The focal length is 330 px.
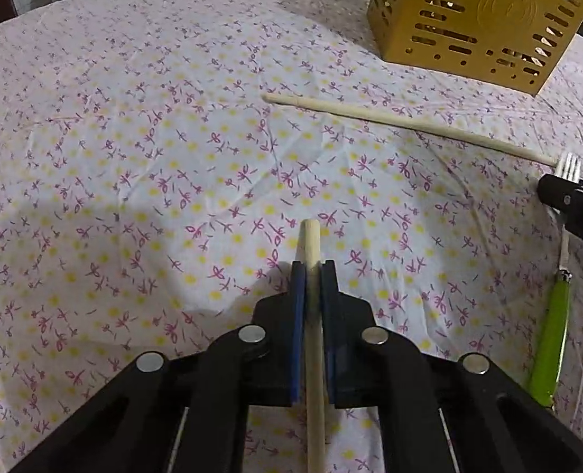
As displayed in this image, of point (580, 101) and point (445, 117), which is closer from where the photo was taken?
point (445, 117)

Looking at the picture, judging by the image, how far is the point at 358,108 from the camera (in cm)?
16.2

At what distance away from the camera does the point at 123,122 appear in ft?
0.480

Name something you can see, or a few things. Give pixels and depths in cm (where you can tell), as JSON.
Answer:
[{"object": "table", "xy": [101, 145], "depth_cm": 14.0}, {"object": "wooden chopstick", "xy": [312, 331]}, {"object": "green-handled fork", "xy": [555, 311], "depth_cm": 12.0}]

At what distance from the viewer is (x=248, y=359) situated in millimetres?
75

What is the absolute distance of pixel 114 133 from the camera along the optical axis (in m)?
0.143

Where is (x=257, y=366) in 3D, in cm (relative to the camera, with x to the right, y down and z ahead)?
(-0.8, 3.1, 7.4)

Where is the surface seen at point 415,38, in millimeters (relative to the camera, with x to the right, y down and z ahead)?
(81, -128, 173)

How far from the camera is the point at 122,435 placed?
0.048 metres

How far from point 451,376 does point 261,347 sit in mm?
46

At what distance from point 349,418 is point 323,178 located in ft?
0.331

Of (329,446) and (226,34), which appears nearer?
(329,446)

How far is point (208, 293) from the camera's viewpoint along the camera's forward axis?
119 millimetres

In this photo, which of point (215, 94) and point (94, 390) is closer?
point (94, 390)

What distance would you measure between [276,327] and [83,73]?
198 millimetres

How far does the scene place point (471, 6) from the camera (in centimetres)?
14.3

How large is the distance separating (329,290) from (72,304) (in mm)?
102

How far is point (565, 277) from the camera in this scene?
0.421 ft
